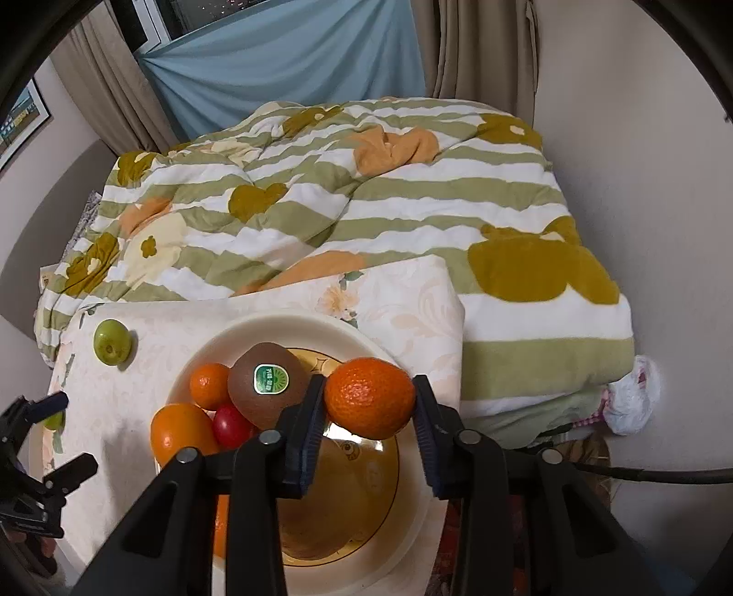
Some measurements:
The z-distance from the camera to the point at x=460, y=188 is 52.5 centimeters.
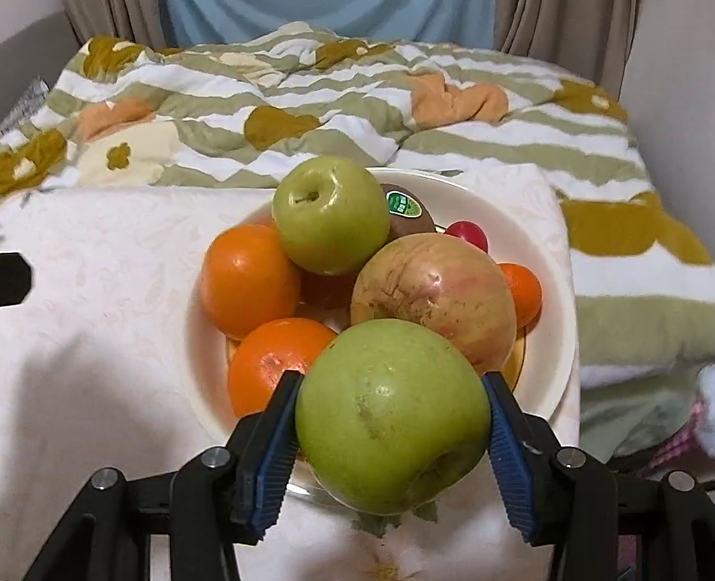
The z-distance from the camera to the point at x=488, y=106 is 70.7 centimeters.
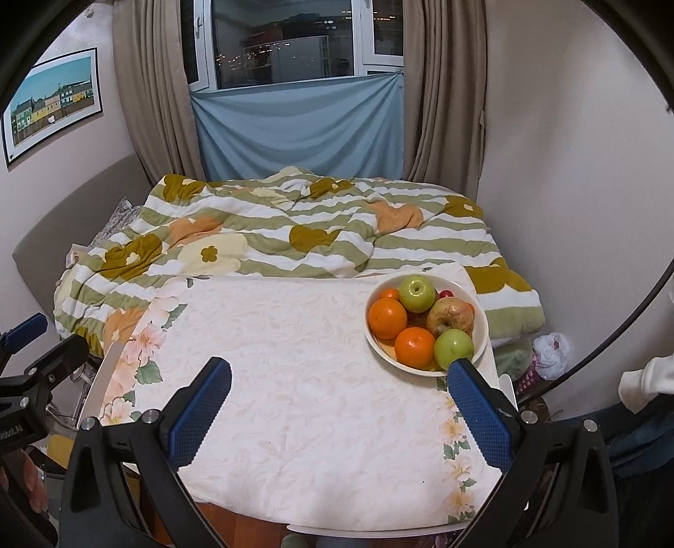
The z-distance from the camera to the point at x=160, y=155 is 121.5 centimeters.
